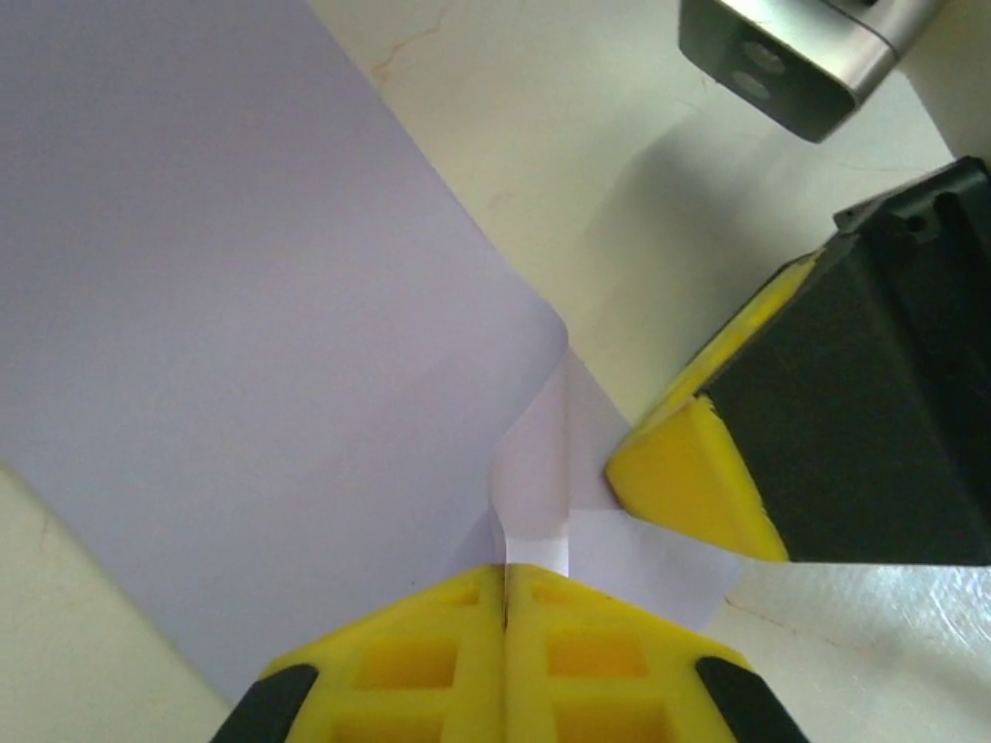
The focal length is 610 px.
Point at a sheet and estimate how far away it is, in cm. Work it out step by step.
Location: (233, 310)
Edges: (76, 535), (469, 219)
Size in the image = √((469 - 76)² + (535 - 219)²) = 504 px
Physical size ≈ 9.9 cm
Distance from the camera = focal length × physical size / size in the image = 610 × 9.9 / 504 = 12.0 cm
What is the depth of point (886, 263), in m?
0.10
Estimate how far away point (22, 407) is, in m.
0.10
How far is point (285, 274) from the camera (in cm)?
12.3
